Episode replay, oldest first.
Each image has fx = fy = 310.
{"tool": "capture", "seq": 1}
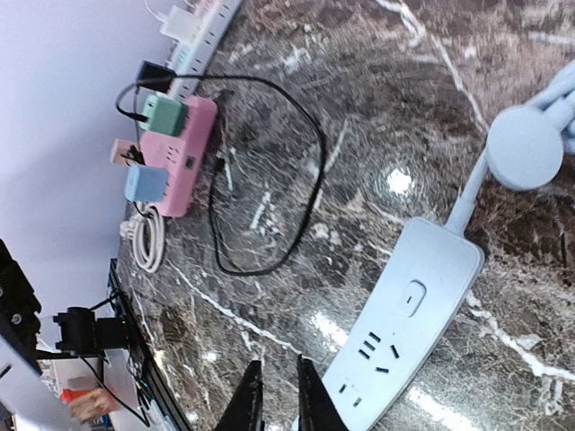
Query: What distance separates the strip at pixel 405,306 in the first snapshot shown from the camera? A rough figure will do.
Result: The strip at pixel 405,306 in the first snapshot shown is at a depth of 14 centimetres.
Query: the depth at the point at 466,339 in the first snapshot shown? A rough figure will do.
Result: Along the camera's viewing axis, the point at 466,339 in the first snapshot shown is 14 centimetres out.
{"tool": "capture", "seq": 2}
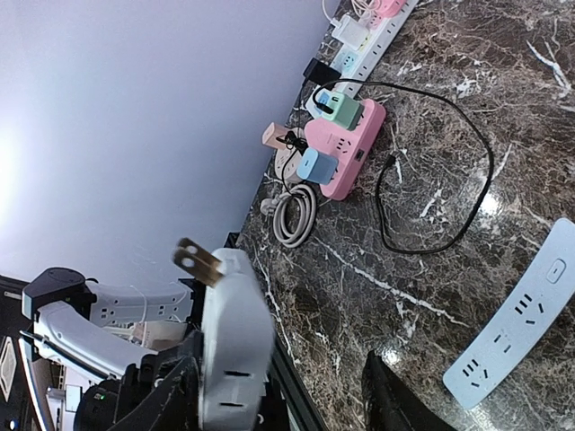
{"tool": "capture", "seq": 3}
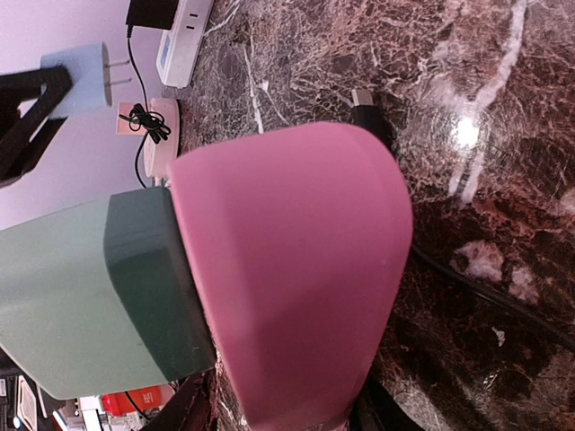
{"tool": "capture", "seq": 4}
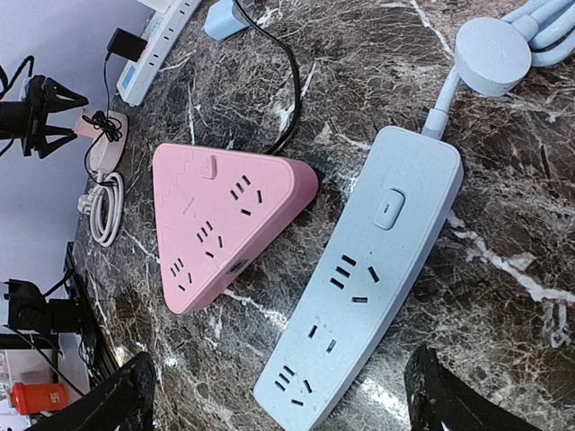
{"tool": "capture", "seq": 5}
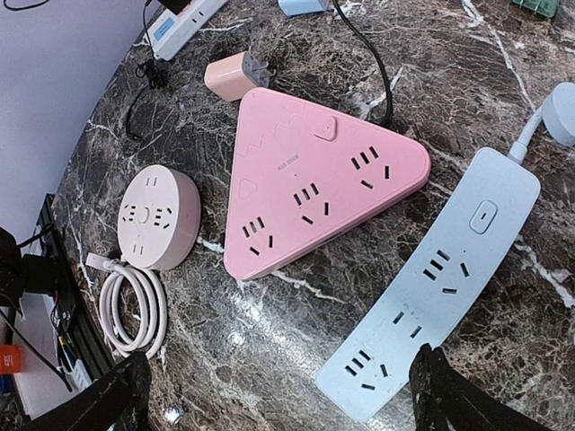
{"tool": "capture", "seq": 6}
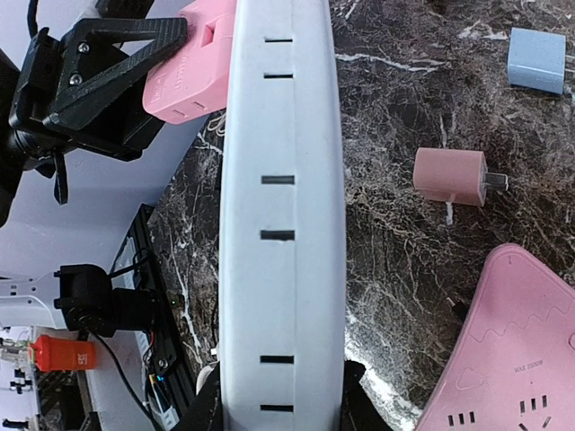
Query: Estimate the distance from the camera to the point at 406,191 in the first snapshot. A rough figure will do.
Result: The z-distance from the camera to the point at 406,191 in the first snapshot is 18 centimetres.
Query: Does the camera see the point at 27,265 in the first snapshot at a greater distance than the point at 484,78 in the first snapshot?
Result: Yes.
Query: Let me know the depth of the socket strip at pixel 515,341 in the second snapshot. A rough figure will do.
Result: The camera's distance to the socket strip at pixel 515,341 in the second snapshot comes out to 18 centimetres.
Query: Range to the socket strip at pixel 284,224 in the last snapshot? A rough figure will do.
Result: In camera coordinates, the socket strip at pixel 284,224 in the last snapshot has a depth of 7 centimetres.
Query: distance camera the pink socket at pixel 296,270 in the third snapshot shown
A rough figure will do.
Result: From the lens, the pink socket at pixel 296,270 in the third snapshot shown is about 4 centimetres away.
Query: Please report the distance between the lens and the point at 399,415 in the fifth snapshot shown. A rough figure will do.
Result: Looking through the camera, the point at 399,415 in the fifth snapshot shown is about 16 centimetres away.
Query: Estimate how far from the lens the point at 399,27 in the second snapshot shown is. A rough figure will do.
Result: Measured from the camera, the point at 399,27 in the second snapshot shown is 39 centimetres away.
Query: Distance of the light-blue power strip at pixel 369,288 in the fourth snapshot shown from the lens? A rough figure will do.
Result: By my estimate, the light-blue power strip at pixel 369,288 in the fourth snapshot shown is 13 centimetres from the camera.
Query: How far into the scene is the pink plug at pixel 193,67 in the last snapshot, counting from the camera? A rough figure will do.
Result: The camera sees the pink plug at pixel 193,67 in the last snapshot at a depth of 12 centimetres.
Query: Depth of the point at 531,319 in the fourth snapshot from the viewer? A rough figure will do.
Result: The distance from the camera to the point at 531,319 in the fourth snapshot is 10 centimetres.
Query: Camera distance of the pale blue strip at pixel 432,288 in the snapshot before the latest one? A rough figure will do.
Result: By my estimate, the pale blue strip at pixel 432,288 in the snapshot before the latest one is 15 centimetres from the camera.
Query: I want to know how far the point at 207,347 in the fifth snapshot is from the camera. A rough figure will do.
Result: In camera coordinates, the point at 207,347 in the fifth snapshot has a depth of 24 centimetres.
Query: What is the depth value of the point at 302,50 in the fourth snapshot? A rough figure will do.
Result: The point at 302,50 in the fourth snapshot lies at roughly 21 centimetres from the camera.
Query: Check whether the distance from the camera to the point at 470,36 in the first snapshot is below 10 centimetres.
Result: No.
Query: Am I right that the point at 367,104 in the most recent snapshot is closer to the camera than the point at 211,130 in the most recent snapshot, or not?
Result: Yes.
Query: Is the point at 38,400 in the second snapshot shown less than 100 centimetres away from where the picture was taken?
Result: No.
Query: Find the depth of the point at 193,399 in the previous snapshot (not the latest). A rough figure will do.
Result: The point at 193,399 in the previous snapshot (not the latest) appears at a camera distance of 24 centimetres.
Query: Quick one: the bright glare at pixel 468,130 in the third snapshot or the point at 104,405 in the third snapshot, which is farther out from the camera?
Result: Looking at the point at 104,405 in the third snapshot and the bright glare at pixel 468,130 in the third snapshot, the one further back is the point at 104,405 in the third snapshot.
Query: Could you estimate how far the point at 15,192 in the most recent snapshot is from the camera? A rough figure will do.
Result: Seen from the camera, the point at 15,192 in the most recent snapshot lies at a depth of 19 centimetres.
